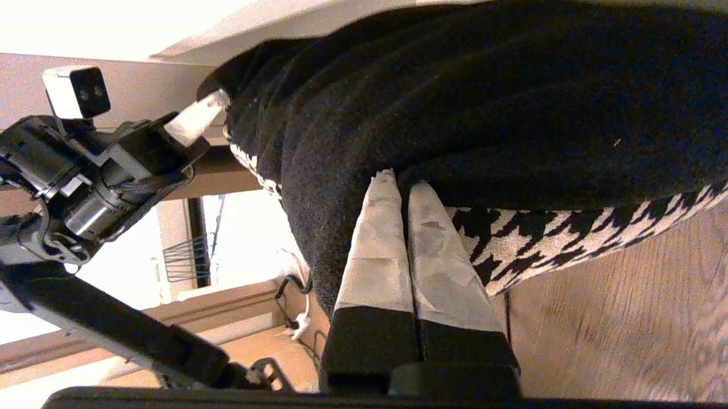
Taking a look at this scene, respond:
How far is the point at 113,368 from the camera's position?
867 millimetres

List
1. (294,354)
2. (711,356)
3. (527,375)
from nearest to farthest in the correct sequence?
(711,356)
(527,375)
(294,354)

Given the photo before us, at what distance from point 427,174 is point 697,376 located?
20.61 inches

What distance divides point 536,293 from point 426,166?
1.811 feet

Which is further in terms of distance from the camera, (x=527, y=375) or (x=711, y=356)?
(x=527, y=375)

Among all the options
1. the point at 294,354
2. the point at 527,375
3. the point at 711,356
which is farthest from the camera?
the point at 294,354

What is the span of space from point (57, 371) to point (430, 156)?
106.7cm

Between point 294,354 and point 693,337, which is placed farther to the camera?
point 294,354

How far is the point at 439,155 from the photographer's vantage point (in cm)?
14.3

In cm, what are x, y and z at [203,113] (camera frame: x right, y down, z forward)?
(-13.6, -7.7, 30.5)

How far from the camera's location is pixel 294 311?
3.484ft

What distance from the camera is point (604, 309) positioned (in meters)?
0.511

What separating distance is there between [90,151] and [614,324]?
2.153 ft

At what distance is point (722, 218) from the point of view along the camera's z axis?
0.395 metres

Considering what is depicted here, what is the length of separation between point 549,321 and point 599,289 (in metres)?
0.104

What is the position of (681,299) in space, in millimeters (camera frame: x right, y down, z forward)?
(384, 115, 434)

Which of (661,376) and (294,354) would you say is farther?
(294,354)

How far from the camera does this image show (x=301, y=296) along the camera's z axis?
101.6 cm

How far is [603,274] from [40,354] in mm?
1141

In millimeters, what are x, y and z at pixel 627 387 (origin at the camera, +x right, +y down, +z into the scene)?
(366, 255, 498)

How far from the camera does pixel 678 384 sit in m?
0.449

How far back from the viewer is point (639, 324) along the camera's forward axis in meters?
0.476

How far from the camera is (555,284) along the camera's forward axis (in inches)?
22.41
